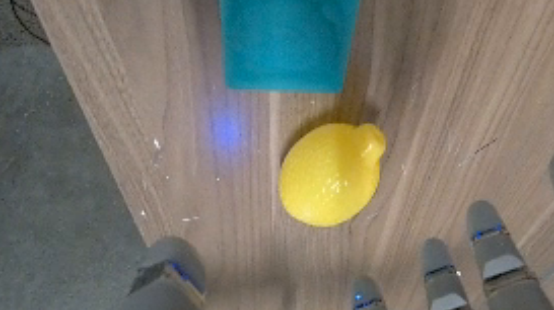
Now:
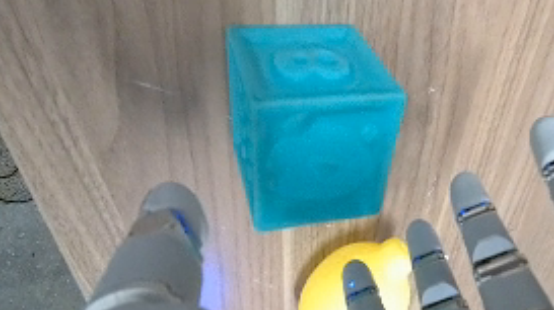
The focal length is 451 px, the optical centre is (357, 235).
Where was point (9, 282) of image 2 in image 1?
[48, 122]
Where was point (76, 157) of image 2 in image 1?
out of view
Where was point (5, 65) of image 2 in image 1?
out of view
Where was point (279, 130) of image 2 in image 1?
out of view
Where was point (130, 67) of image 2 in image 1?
out of view
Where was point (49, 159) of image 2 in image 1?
out of view
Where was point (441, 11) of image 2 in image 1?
out of view
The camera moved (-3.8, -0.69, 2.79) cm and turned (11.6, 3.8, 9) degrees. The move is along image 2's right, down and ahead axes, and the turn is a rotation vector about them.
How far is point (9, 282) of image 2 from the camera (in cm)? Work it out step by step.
In image 1: (48, 122)
Lens distortion: small, but non-square pixels can throw off triangulation
Depth ≈ 103.1 cm
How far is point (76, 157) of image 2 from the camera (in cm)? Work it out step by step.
In image 1: out of view, so can't triangulate
Depth ≈ 18.9 cm
